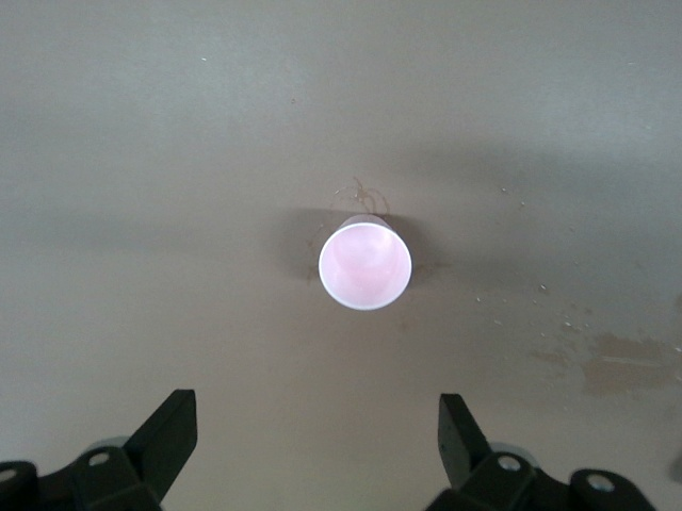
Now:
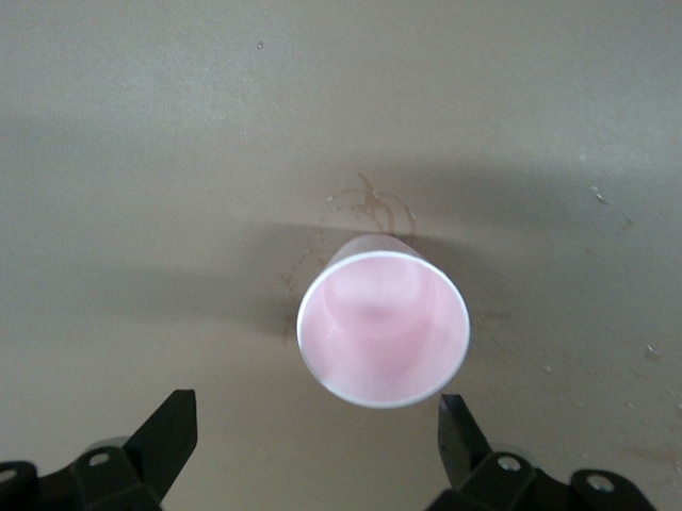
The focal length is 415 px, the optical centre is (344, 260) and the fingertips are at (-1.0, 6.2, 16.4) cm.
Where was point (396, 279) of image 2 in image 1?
[376, 241]
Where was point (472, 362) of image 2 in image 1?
[427, 295]
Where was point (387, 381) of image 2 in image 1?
[369, 297]
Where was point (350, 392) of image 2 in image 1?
[348, 301]
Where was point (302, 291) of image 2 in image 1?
[319, 249]
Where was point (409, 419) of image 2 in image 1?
[387, 330]
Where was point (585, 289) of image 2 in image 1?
[498, 247]
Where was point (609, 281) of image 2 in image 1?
[512, 242]
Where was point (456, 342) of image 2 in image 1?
[406, 273]
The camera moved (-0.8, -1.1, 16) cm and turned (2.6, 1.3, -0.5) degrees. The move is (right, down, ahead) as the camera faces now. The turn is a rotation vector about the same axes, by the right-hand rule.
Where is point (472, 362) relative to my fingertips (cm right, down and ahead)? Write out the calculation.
In image 1: (427, 295)
Lens distortion: small
Without the rotation = (427, 295) rotated by (-2.6, -1.3, 0.5) degrees = (417, 315)
Disparity in x = 417 - 472 = -55 px
Pixels from centre = 417 - 344 = 73 px
Depth = (focal length * move right - pixels from centre * move ahead) / disparity = (415 * (-0.8) - 73 * 16) / (-55) = (-332 - 1168) / (-55) = -1500 / (-55) = 27.3 cm
Right of the camera = (x - centre x) * depth / focal length = (472 - 344) * 27.3 / 415 = 8.4 cm
Down from the camera = (y - centre y) * depth / focal length = (362 - 260) * 27.3 / 415 = 6.7 cm
Offset = (right, down, depth) - fingertips = (8.4, 6.7, 27.3) - (-1.0, 6.2, 16.4) = (9.4, 0.5, 10.9) cm
Between the fingers? no
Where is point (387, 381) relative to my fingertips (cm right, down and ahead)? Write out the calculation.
In image 1: (369, 297)
Lens distortion: small
Without the rotation = (369, 297) rotated by (-2.6, -1.3, 0.5) degrees = (359, 316)
Disparity in y = 316 - 381 = -65 px
Pixels from centre = 316 - 260 = 56 px
Depth = (focal length * move down - pixels from centre * move ahead) / disparity = (415 * (-1.1) - 56 * 16) / (-65) = (-456.5 - 896) / (-65) = -1352.5 / (-65) = 20.8 cm
Right of the camera = (x - centre x) * depth / focal length = (387 - 344) * 20.8 / 415 = 2.2 cm
Down from the camera = (y - centre y) * depth / focal length = (381 - 260) * 20.8 / 415 = 6.1 cm
Offset = (right, down, depth) - fingertips = (2.2, 6.1, 20.8) - (-1.0, 6.2, 16.4) = (3.2, -0.1, 4.4) cm
Between the fingers? no
